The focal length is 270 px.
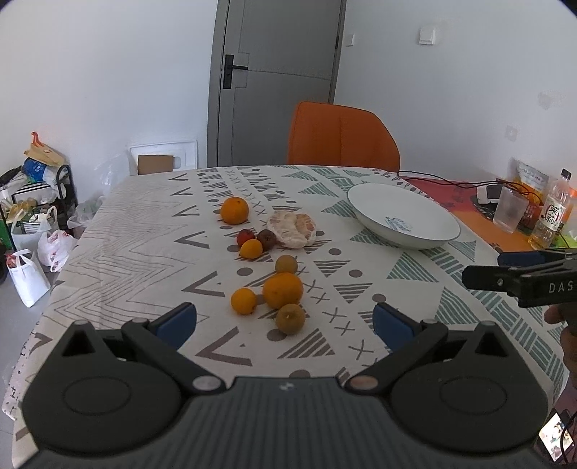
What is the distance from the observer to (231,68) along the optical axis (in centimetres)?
141.6

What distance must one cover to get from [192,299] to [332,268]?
0.553 feet

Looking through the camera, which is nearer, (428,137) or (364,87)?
(428,137)

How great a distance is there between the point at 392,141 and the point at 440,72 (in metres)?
0.465

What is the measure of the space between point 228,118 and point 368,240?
1.533 metres

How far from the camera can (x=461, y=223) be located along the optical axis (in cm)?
46.0

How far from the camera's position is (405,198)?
487 millimetres

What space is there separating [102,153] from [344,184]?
163.1 cm

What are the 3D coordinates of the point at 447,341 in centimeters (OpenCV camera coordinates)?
(5.7, 3.5, 7.8)

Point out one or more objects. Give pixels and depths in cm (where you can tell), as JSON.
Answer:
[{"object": "plastic cup", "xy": [509, 214], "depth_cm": 50.1}, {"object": "orange chair", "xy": [343, 135], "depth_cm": 94.2}, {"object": "empty white bowl", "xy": [404, 215], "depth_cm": 46.5}, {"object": "bottle", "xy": [551, 213]}]

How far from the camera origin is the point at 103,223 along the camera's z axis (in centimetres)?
34.8

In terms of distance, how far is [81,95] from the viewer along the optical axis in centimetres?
112.3

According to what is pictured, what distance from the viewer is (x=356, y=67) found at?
1427 millimetres

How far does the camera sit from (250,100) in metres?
1.579

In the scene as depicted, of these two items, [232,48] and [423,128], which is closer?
[423,128]

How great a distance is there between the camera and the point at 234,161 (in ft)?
5.796

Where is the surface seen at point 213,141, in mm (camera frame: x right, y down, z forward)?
(-483, -656, 1644)

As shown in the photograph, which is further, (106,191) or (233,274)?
(106,191)
